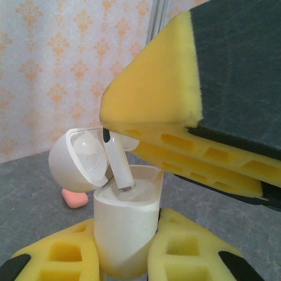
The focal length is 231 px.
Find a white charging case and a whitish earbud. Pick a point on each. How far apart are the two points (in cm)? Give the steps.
White charging case: pixel (123, 225), depth ≈ 6.4 cm
Whitish earbud: pixel (116, 158), depth ≈ 7.5 cm
Offset in the image plane ≈ 1.8 cm
Depth offset = 7.5 − 6.4 = 1.1 cm
Total distance = √(offset in the image plane² + depth offset²) = √(1.8² + 1.1²) = 2.1 cm
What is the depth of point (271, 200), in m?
0.086
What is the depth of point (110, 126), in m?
0.076
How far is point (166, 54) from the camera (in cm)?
6.2
